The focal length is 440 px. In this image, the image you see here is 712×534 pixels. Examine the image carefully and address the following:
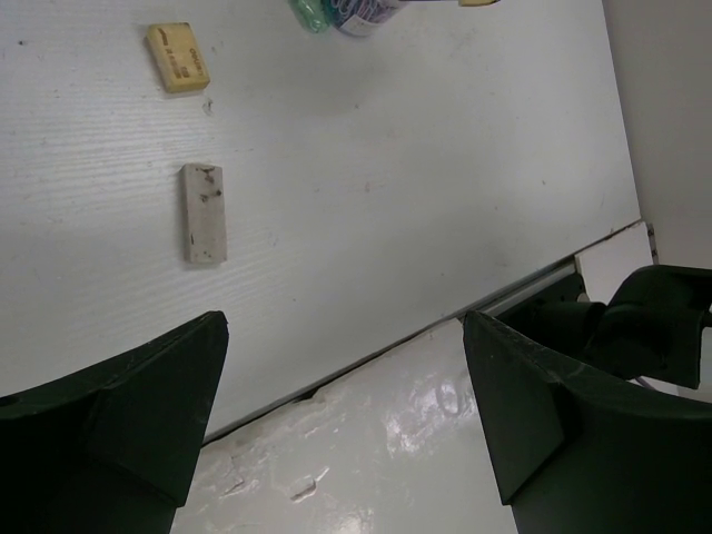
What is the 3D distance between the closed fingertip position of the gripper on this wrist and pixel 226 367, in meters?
0.131

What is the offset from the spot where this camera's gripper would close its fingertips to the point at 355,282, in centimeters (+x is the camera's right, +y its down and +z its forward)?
(0.3, -1.0, 16.0)

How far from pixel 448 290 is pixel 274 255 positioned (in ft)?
0.525

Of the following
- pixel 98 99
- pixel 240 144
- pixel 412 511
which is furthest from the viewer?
pixel 412 511

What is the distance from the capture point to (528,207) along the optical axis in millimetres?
439

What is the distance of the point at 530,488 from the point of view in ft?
0.304

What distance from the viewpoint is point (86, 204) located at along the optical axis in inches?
8.46

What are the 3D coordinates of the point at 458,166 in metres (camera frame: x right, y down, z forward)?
(0.087, -0.094, 0.380)

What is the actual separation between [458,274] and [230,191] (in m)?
0.204

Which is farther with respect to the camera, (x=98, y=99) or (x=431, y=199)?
(x=431, y=199)

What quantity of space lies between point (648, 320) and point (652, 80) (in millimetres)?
411

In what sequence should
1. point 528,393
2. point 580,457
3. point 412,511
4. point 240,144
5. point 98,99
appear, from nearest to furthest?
point 580,457
point 528,393
point 98,99
point 240,144
point 412,511

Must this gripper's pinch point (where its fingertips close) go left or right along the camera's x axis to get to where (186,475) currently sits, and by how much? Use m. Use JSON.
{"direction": "left", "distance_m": 0.041}

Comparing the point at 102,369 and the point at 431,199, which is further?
the point at 431,199

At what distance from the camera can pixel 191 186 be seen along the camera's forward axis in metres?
0.236

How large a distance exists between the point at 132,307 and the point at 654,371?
0.348 meters

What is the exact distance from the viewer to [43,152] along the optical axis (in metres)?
0.206

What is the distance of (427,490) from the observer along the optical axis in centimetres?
33.8

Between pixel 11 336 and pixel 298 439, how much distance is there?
164mm

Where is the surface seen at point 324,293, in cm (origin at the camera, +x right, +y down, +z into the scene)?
(-2.3, 1.3, 29.4)

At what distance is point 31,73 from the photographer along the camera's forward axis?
20.5 centimetres

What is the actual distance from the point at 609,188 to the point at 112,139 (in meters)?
0.548

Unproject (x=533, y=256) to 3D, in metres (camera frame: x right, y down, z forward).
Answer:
(0.177, -0.017, 0.440)

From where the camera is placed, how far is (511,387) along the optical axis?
104 mm

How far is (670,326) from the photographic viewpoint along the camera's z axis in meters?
0.294

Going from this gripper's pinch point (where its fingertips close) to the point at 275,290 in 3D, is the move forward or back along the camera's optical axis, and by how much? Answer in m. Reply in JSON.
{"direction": "forward", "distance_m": 0.123}
